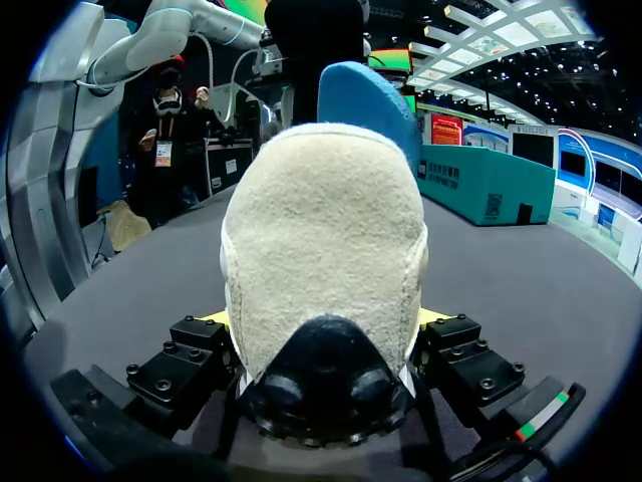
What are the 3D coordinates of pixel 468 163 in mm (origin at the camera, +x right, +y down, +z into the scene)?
(270, -127, 320)

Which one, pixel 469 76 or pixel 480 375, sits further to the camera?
pixel 469 76

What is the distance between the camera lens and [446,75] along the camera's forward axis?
16.153ft

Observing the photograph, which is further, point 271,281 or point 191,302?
point 191,302

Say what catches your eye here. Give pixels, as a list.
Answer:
- insole (367, 99)

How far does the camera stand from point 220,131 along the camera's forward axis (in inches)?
76.54

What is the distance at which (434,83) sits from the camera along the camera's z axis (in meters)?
5.25

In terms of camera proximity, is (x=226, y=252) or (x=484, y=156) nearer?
(x=226, y=252)

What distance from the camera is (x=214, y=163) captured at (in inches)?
75.16

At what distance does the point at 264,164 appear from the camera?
6.2cm

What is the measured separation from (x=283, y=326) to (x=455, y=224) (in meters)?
0.37

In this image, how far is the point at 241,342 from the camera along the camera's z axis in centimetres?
5.8

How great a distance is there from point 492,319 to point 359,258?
0.15 metres

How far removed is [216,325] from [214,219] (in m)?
0.35

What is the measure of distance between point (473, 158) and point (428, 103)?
7498mm

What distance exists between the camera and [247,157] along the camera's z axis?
8.319ft

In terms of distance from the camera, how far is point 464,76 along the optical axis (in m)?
4.39

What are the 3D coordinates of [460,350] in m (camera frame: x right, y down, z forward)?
(0.050, 0.044, 0.057)
